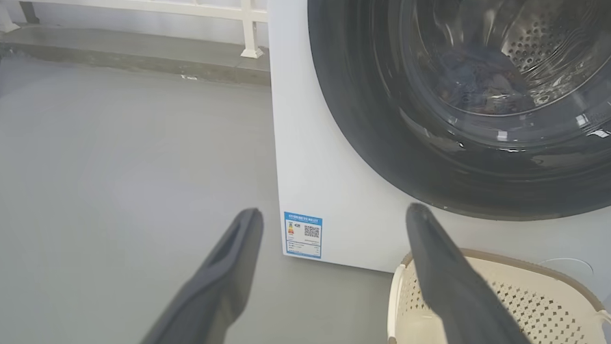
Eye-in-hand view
Taking depth into account, the raised grey ledge at <133, 48> and the white barred railing at <133, 3> are 162 millimeters apart.
Seen from the camera, the raised grey ledge at <133, 48> lies at a depth of 1226 millimeters.
The white barred railing at <133, 3> has a depth from the camera of 1127 millimeters.
Relative to the camera, pixel <280, 321> sits at a depth of 536 millimeters.
Pixel <4, 1> lies at roughly 1269 millimeters from the camera.
Straight-line distance, pixel <260, 54> to pixel <343, 139>: 831 millimeters.
Looking through the camera, pixel <260, 54> is about 1147 millimeters away.
